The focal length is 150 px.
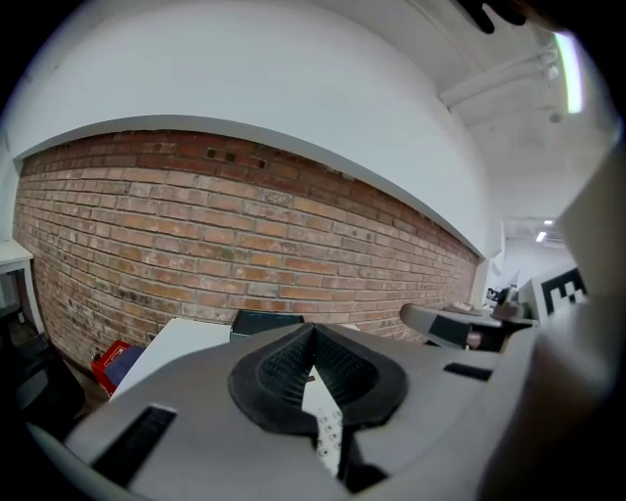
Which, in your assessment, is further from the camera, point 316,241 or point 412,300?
point 412,300

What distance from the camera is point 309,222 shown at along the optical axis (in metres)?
0.58

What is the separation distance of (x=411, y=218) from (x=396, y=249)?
0.759ft

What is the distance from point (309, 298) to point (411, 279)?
707 millimetres

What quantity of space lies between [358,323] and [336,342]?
75.7 centimetres

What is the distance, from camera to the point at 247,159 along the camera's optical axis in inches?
18.74

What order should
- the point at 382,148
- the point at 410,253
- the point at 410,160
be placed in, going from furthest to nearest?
1. the point at 410,253
2. the point at 410,160
3. the point at 382,148

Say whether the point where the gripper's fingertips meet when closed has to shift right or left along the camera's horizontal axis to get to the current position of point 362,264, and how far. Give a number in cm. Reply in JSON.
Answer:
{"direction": "right", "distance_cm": 23.4}

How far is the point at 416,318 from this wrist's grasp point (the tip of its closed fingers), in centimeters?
10.3

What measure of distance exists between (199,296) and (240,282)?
16.9 centimetres

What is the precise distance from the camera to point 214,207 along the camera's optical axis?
456mm

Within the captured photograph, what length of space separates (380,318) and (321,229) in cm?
63.7

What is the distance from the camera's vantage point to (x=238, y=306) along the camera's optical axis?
1.661ft

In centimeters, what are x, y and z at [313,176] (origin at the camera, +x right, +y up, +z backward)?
(0.5, 30.5, -57.0)

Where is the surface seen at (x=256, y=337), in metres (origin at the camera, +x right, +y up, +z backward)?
(-0.036, -0.056, -0.085)

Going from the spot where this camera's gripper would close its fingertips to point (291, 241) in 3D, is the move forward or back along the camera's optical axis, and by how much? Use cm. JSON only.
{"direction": "forward", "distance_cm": 45.3}

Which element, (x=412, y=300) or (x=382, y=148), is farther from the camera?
(x=412, y=300)

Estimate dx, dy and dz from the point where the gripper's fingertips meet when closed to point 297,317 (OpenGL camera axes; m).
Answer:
(-0.064, -0.207, -0.439)

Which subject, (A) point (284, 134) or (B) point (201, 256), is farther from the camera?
(B) point (201, 256)

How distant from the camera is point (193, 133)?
1.262 ft

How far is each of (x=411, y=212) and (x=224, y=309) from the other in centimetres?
109.1

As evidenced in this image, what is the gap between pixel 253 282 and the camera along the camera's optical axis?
523 millimetres

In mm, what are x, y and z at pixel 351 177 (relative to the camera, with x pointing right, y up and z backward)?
(181, 339, -631)

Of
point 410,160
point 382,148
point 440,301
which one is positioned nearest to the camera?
point 382,148

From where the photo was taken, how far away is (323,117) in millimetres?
416

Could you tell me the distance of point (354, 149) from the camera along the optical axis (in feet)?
1.54

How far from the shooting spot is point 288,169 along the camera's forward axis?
533 mm
